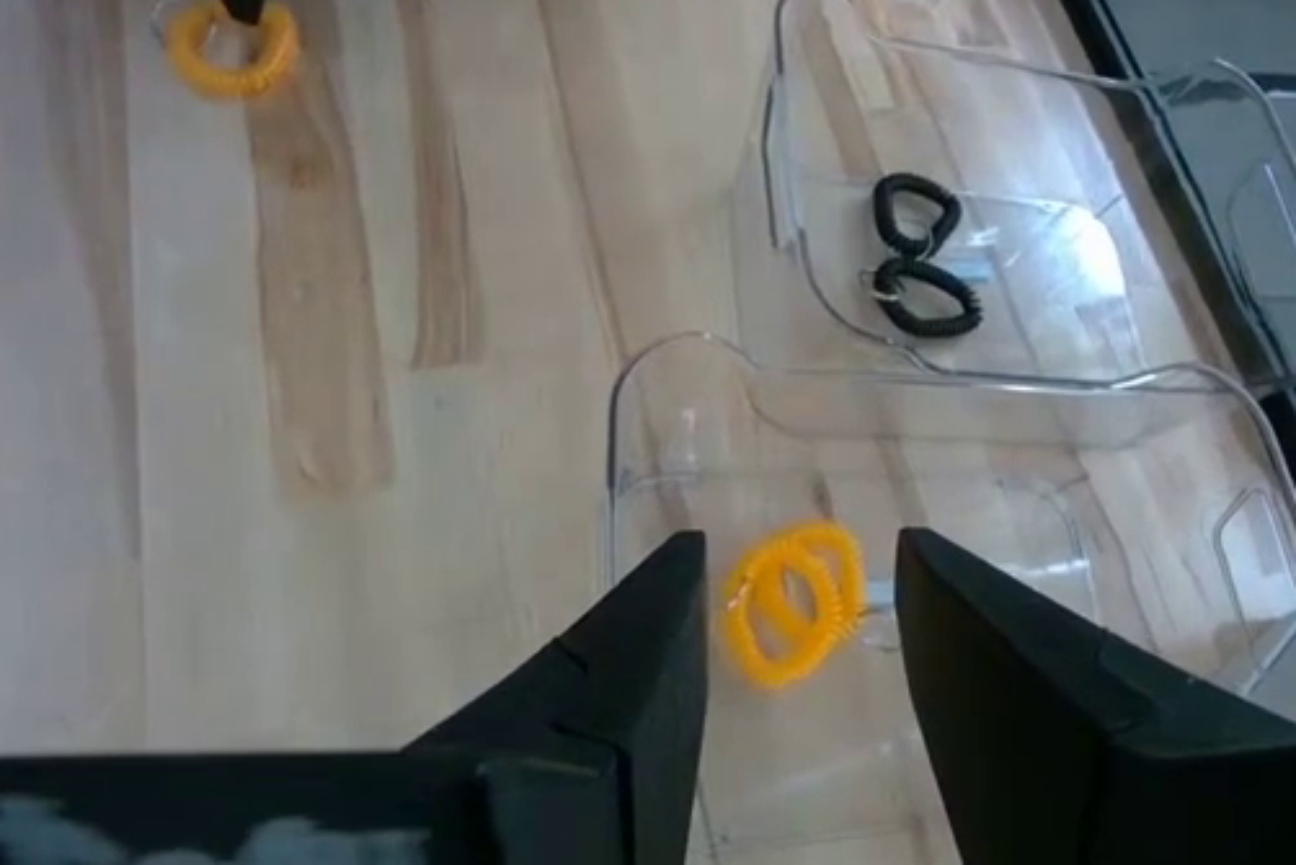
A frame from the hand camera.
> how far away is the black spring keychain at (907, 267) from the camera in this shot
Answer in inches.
approx. 16.7 inches
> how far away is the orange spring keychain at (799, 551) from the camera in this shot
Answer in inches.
approx. 13.4 inches
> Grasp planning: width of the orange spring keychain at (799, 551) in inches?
approx. 1.9 inches
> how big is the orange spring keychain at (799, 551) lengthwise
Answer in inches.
approx. 2.8 inches
